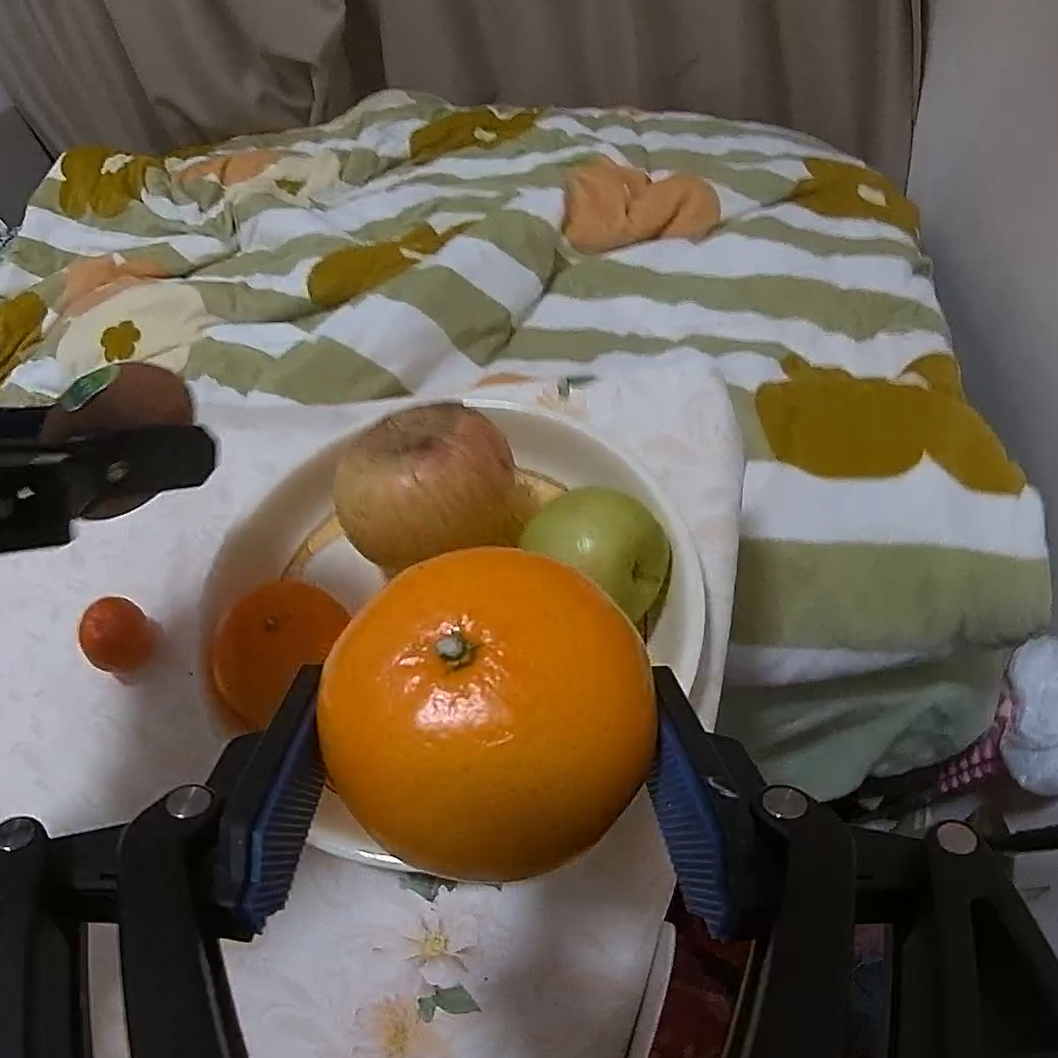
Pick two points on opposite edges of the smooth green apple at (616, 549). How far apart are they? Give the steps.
Physical size: about 5.3 cm
Endpoints: (549, 501), (668, 587)
Size in pixels = sqrt((668 - 549)^2 + (587 - 501)^2) = 147 px
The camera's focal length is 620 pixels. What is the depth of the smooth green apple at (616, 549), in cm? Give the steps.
Distance from the camera = focal length * physical size / size in pixels = 620 * 5.3 / 147 = 22.4 cm
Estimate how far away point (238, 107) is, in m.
1.103
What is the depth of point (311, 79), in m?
1.043
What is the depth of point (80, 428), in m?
0.159
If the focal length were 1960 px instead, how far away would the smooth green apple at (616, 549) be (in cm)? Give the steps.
Distance from the camera = focal length * physical size / size in pixels = 1960 * 5.3 / 147 = 70.7 cm
